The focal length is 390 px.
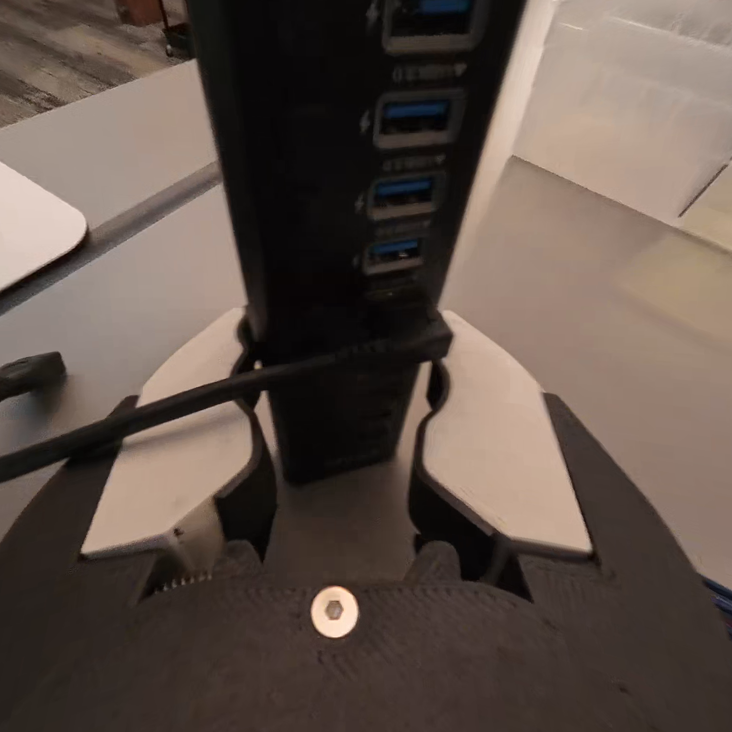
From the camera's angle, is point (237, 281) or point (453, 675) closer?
point (453, 675)

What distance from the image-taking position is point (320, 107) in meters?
0.06

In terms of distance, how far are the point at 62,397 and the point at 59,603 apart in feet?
0.51

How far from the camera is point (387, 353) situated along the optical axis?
3.76 inches

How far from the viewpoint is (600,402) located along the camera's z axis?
0.21 metres

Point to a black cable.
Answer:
(182,403)

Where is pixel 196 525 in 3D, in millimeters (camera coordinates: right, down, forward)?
(-28, 26, 65)

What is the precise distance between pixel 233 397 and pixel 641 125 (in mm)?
323

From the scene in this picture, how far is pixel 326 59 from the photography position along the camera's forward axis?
5.5 cm

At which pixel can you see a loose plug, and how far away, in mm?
(30, 369), 161 mm

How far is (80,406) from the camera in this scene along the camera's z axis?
173mm

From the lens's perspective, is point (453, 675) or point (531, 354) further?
point (531, 354)

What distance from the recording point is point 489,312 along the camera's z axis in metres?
0.23

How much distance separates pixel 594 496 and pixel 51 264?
276mm

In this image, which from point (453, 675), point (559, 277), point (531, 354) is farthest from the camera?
point (559, 277)

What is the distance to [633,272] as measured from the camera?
0.867 feet

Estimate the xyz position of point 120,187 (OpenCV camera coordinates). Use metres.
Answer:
(-0.172, -0.126, 0.256)

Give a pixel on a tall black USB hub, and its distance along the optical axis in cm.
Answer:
(334,124), 6.3 cm

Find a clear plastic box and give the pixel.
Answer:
[664, 99]

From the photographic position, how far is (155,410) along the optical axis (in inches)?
3.09

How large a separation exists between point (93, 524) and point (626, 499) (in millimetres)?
89
